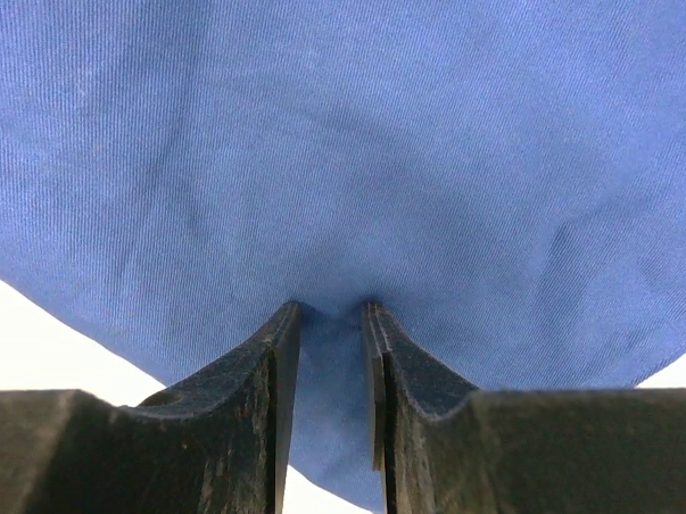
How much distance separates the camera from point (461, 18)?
105mm

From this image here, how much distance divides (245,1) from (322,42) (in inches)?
0.76

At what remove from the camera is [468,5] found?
4.07 inches

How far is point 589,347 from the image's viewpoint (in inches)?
5.60

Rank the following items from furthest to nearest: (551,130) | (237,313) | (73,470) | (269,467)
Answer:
(237,313)
(551,130)
(269,467)
(73,470)

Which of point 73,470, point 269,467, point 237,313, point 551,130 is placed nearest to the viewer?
point 73,470

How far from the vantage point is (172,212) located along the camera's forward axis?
0.393ft

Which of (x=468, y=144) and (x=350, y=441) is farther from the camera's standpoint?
(x=350, y=441)

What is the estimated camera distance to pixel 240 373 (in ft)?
0.285

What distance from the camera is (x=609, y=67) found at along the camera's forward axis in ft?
0.356

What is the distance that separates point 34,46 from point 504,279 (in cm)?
13.0

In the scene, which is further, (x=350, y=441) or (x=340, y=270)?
(x=350, y=441)

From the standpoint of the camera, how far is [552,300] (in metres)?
0.135

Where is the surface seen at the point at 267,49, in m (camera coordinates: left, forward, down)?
(0.018, 0.105, -0.049)

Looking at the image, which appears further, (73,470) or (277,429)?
(277,429)

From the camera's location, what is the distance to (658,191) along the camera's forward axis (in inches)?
4.72

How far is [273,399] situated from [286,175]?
57 millimetres

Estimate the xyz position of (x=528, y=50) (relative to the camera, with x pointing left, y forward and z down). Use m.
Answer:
(-0.045, 0.107, -0.050)

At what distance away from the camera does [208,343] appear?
5.50 inches

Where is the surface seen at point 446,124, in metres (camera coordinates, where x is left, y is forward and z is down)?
(-0.027, 0.114, -0.034)

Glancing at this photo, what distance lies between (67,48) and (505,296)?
128 mm

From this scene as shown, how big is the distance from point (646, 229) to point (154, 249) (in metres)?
0.139

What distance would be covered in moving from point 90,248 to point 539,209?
12.3cm
